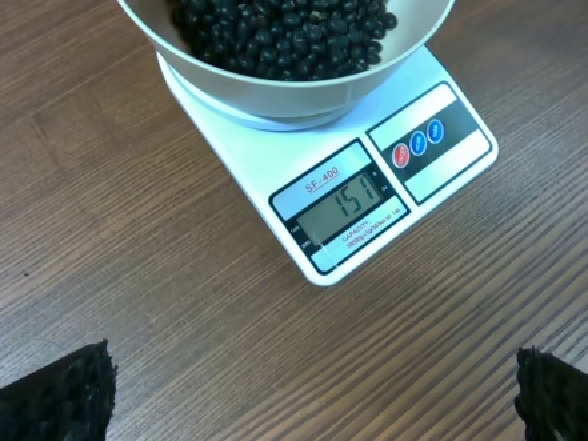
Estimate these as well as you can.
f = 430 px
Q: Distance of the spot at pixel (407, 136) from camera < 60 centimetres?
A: yes
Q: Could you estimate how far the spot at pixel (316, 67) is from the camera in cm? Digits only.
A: 23.6
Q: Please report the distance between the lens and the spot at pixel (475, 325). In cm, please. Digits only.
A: 25.8
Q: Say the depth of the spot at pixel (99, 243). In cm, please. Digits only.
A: 25.9
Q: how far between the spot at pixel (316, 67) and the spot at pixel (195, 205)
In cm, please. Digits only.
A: 10.8
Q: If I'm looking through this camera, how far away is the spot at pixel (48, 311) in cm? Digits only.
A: 24.9
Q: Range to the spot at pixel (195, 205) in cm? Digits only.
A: 26.7
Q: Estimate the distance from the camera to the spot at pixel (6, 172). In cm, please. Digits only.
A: 26.7
